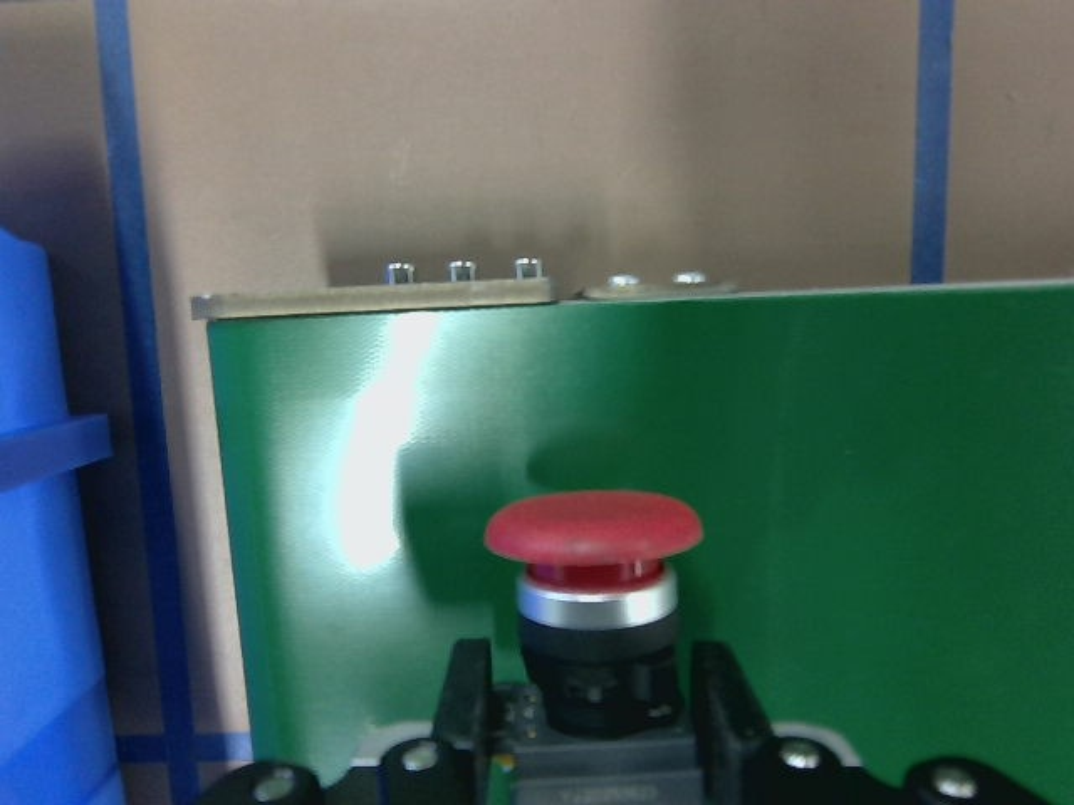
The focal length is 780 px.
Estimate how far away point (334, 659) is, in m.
0.18
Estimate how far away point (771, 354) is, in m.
0.17
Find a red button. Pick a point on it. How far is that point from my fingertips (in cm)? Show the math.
Where the fingertips would meet: pixel (601, 684), depth ≈ 16.0 cm
Red button: pixel (591, 534), depth ≈ 13.6 cm
Forward = object depth - fingertip depth = 13.6 - 16.0 = -2.4 cm
Right of the fingertips ≈ -0.4 cm
Down from the fingertips ≈ -3.5 cm
Total distance = √(forward² + right² + down²) = √((-2.4)² + (-0.4)² + (-3.5)²) = 4.3 cm
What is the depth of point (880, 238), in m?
0.23
